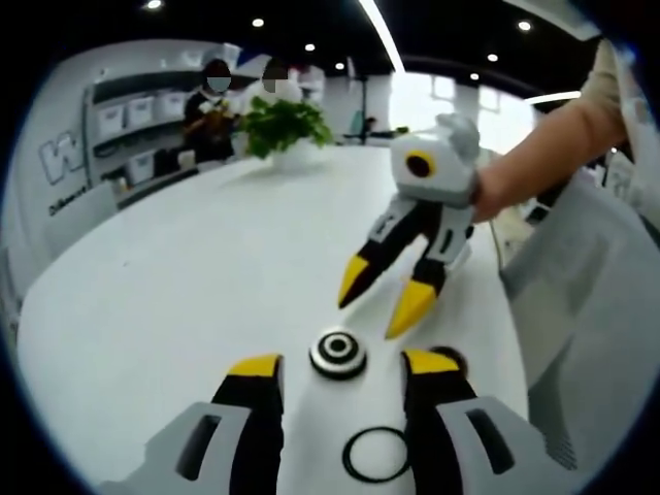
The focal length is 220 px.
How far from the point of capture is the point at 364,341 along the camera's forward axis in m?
0.180

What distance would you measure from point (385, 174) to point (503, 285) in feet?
1.873

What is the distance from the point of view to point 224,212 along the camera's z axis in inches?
17.14

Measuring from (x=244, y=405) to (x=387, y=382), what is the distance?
0.390ft

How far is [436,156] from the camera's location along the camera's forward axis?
149 mm

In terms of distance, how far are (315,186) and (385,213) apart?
40.7cm

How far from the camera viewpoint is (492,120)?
3248 mm

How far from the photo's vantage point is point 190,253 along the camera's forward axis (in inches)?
11.73

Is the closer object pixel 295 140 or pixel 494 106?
pixel 295 140

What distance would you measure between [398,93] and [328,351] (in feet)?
17.212

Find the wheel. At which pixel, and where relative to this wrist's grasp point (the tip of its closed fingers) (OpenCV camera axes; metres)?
(339, 352), offset (-0.002, 0.014, 0.035)

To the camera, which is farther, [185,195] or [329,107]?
[329,107]

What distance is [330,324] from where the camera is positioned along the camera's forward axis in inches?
7.76

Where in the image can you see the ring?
(376, 454)

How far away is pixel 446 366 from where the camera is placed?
81 mm

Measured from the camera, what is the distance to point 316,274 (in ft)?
0.847

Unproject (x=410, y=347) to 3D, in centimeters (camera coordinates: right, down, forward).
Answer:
(6.4, 8.2, 17.3)

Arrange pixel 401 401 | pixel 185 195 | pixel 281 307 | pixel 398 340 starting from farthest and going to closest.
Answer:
pixel 185 195 > pixel 281 307 > pixel 398 340 > pixel 401 401

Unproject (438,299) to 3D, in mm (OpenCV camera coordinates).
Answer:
(111, 51, 221)
